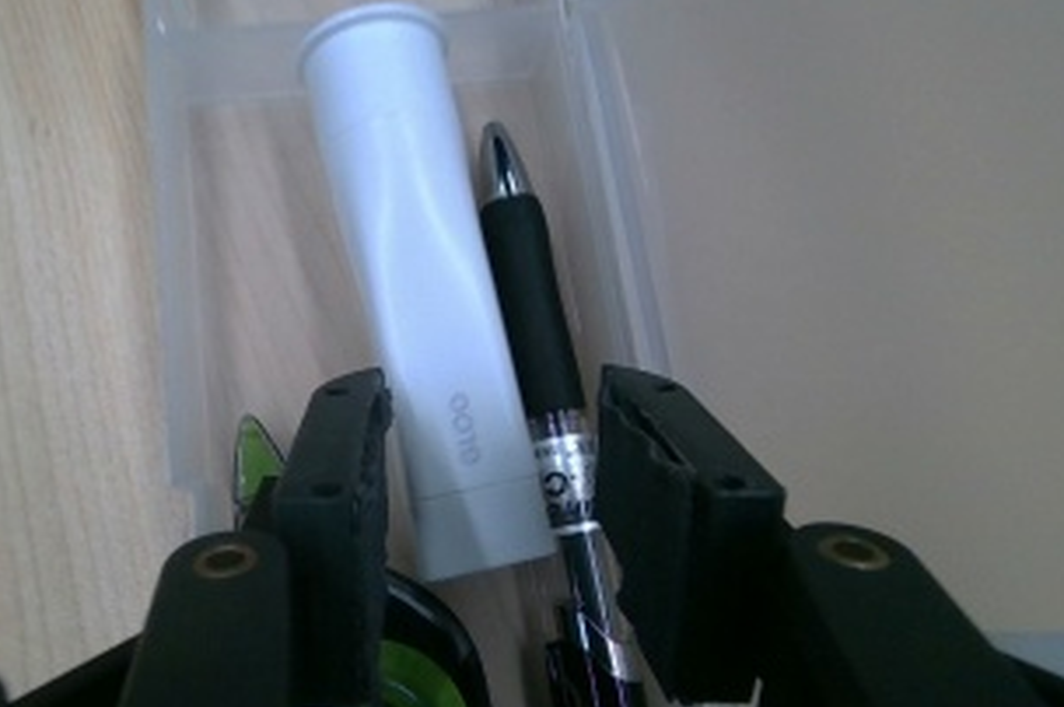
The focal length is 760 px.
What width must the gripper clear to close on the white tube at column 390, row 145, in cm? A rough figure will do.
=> approx. 2 cm
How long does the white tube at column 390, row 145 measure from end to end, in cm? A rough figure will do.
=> approx. 9 cm
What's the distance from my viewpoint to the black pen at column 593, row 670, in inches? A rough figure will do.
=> approx. 5 in
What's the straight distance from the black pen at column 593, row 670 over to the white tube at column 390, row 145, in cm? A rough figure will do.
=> approx. 9 cm
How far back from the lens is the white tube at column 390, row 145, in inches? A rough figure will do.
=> approx. 5 in
